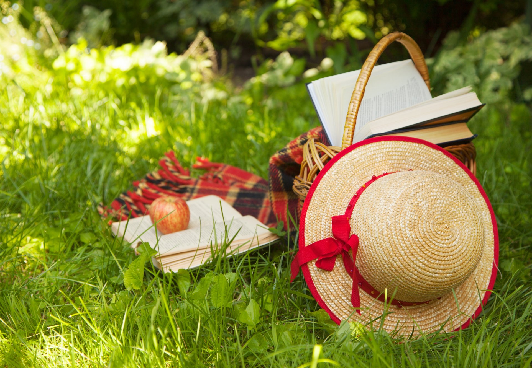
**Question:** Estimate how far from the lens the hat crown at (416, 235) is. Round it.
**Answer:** That's 101 centimeters.

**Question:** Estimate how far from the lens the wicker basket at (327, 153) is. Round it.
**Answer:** That's 114 centimeters.

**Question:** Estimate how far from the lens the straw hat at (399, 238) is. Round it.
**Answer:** That's 101 centimeters.

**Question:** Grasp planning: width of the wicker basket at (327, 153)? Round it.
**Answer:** It's about 33 centimeters across.

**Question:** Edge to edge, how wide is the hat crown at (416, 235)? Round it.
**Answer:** I'd estimate 21 centimeters.

